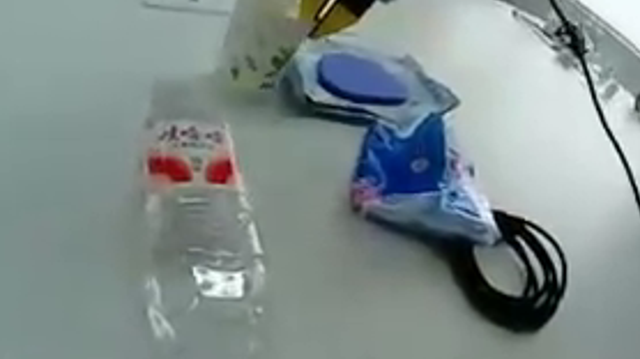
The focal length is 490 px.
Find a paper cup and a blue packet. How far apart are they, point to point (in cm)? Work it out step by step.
Paper cup: at (265, 33), depth ≈ 33.9 cm
Blue packet: at (392, 196), depth ≈ 34.4 cm
Gap across the image ≈ 14.9 cm
Depth gap = 34.4 - 33.9 = 0.5 cm
Distance = √(gap across the image² + depth gap²) = √(14.9² + 0.5²) = 14.9 cm
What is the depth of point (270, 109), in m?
0.389
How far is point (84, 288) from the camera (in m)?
0.206
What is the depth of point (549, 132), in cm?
68.4
